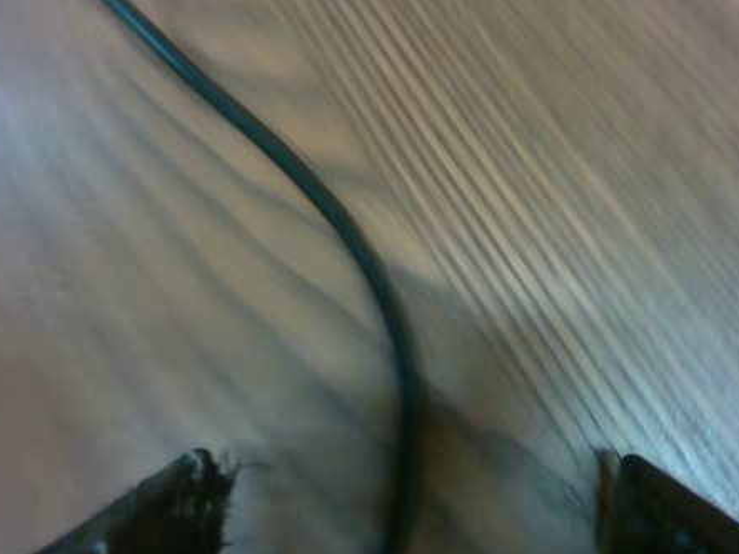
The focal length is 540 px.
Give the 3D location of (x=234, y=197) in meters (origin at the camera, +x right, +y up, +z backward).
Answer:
(-0.032, 0.019, -0.136)

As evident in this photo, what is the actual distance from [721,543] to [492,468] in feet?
0.16

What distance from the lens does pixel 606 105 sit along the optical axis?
12.1cm

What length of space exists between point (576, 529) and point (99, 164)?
0.14 m

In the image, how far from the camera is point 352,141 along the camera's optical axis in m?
0.13

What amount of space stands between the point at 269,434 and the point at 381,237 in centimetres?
4.9

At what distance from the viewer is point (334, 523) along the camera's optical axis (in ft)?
0.35

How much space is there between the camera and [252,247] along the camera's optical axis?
13.1cm

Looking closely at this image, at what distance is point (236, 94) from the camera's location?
0.477 feet

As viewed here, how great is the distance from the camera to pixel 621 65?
123 mm

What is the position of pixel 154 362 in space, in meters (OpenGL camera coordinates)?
(-0.048, -0.019, -0.128)

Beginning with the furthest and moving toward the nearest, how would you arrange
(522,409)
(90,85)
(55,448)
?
1. (90,85)
2. (55,448)
3. (522,409)

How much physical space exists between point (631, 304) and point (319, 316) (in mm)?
66

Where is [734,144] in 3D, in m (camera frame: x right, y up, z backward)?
(0.080, 0.029, -0.111)

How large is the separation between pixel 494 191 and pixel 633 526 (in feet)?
0.24

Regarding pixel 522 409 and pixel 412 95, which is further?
pixel 412 95

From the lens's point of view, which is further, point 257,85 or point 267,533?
point 257,85

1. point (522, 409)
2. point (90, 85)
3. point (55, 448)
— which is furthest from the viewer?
point (90, 85)

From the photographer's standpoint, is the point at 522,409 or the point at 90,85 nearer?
the point at 522,409

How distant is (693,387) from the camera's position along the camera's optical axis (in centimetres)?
9.9

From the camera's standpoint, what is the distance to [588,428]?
0.10 meters

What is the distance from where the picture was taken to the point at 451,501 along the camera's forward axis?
104mm

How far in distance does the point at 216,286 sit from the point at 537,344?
74 millimetres
